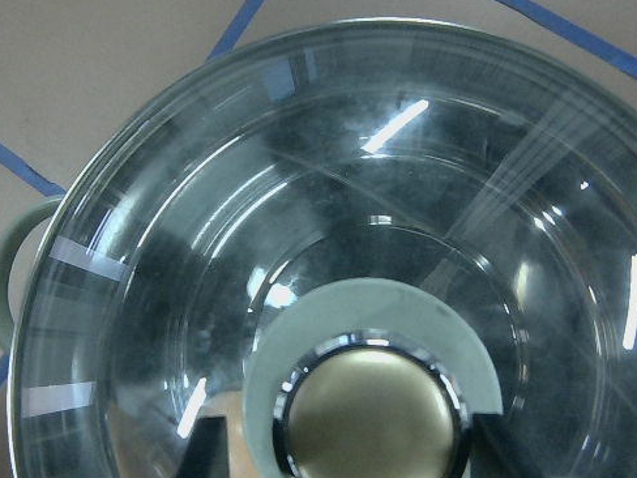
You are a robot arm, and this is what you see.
Prompt: From this vantage point, how far off is pixel x=343, y=98, in cm?
Response: 23.7

Prompt: Distance of pixel x=343, y=98 relative to pixel x=218, y=103, in cm?
Response: 4.9

Prompt: What is the distance between the camera and pixel x=218, y=103, in cm?
Response: 22.3

Prompt: Looking at this photo, what's the depth of pixel x=618, y=430, in cm?
Response: 23.0

Prompt: distance camera pixel x=290, y=26
Answer in cm.
Response: 35.4

Prompt: Is pixel x=330, y=242 less than 46 centimetres out from the lens?
Response: yes

Prompt: Please tell me the depth of pixel x=440, y=77 as seen from the camera. Answer in cm.
Response: 22.5

